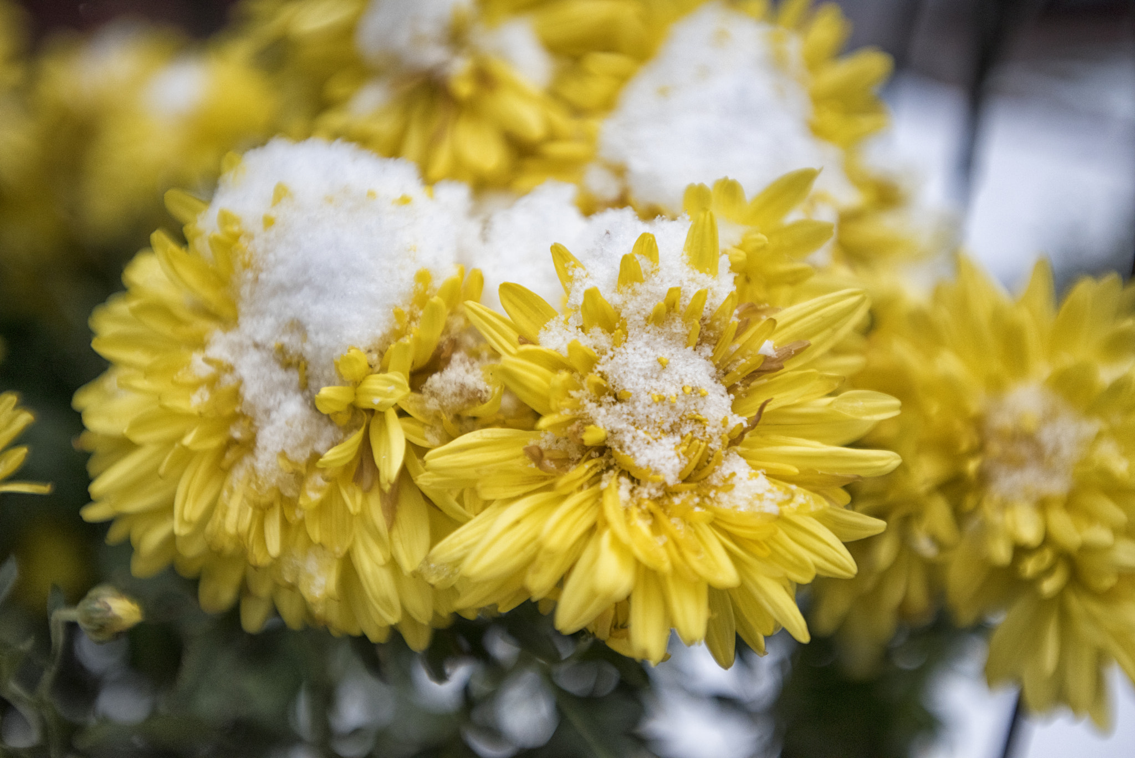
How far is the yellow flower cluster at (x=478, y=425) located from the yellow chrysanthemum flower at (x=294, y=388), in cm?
Approx. 2.3 centimeters
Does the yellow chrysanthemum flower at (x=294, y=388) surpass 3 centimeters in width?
Yes
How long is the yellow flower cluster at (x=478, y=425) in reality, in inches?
Approx. 3.6 inches
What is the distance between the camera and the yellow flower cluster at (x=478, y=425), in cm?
Approx. 10.9 centimeters
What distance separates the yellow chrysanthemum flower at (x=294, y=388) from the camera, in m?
Approx. 0.113 meters
